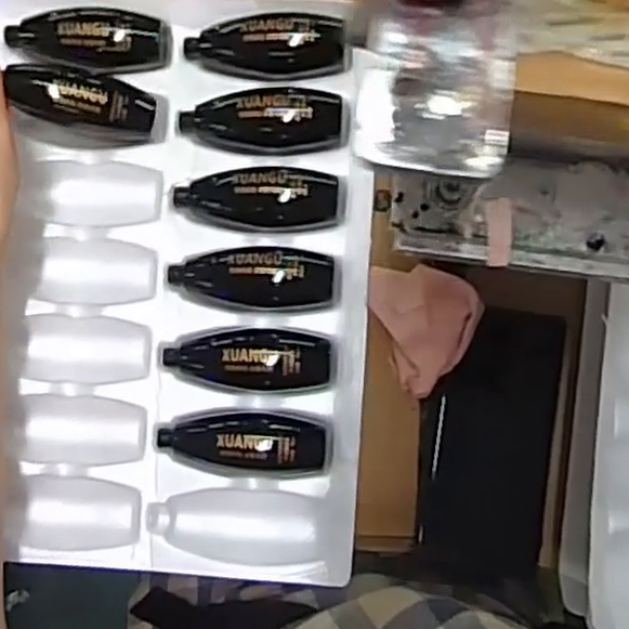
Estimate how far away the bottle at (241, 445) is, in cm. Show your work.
Opposite edges: (156, 435), (326, 445)
Real span ≈ 10.1 cm
Span in the image = √((326 − 156)² + (445 − 435)²) = 170 px
Focal length ≈ 760 px
Distance from the camera = focal length × real span ÷ span in the image = 760 × 10.1 ÷ 170 = 45.2 cm
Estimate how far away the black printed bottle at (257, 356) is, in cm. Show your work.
Opposite edges: (160, 360), (332, 360)
Real span ≈ 10.3 cm
Span in the image = 332 − 160 = 172 px
Distance from the camera = focal length × real span ÷ span in the image = 760 × 10.3 ÷ 172 = 45.5 cm
